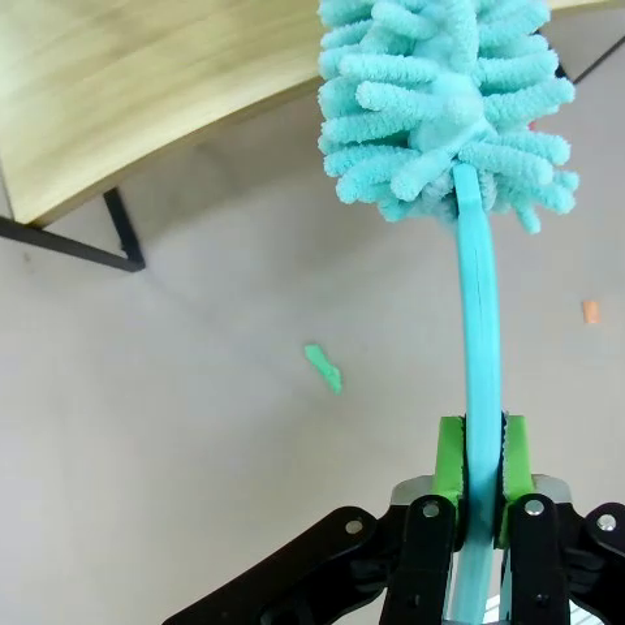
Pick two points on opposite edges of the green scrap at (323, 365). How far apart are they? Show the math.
True span ≈ 4.2 cm
Edge pixels: (308, 345), (341, 388)
Apparent span = √((341 − 308)² + (388 − 345)²) = 54 px
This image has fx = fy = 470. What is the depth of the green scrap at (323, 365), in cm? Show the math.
Distance = focal length × true span ÷ apparent span = 470 × 4.2 ÷ 54 = 36.6 cm
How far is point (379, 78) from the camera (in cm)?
12.9
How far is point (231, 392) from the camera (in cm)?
34.6
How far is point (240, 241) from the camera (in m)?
0.35
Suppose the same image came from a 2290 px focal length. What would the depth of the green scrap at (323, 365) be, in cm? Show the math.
Distance = focal length × true span ÷ apparent span = 2290 × 4.2 ÷ 54 = 178.1 cm
